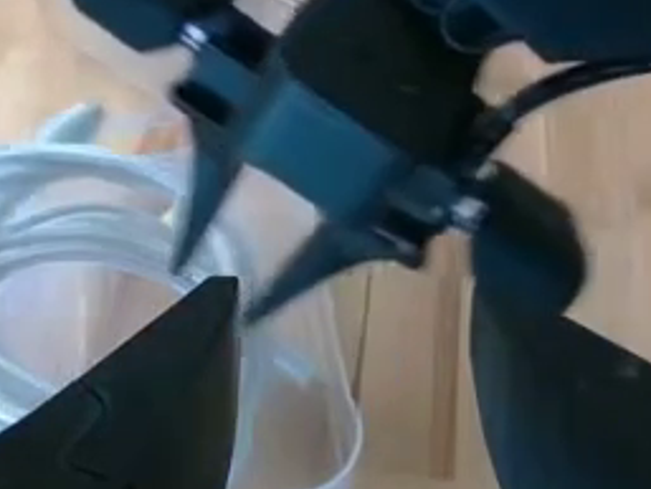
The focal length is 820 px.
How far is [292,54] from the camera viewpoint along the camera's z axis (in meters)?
0.195

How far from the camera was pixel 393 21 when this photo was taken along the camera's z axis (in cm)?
21.3

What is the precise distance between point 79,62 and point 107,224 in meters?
0.242

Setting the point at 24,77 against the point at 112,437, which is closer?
the point at 112,437

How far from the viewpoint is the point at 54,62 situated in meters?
0.541

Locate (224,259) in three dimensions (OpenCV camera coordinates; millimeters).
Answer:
(-47, 6, 379)

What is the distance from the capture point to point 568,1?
160 millimetres

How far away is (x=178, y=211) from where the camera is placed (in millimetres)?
351

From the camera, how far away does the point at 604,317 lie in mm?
395

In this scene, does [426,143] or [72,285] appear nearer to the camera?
[426,143]

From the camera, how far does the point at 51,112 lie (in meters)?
0.512

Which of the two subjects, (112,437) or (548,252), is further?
(548,252)

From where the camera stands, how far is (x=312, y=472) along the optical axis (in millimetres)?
364

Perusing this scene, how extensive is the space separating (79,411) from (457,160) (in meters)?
0.145

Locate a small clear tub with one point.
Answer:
[333,439]

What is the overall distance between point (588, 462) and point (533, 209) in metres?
0.178

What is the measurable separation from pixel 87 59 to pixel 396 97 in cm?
39.4

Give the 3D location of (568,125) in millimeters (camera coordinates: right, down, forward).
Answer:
(137, -68, 468)
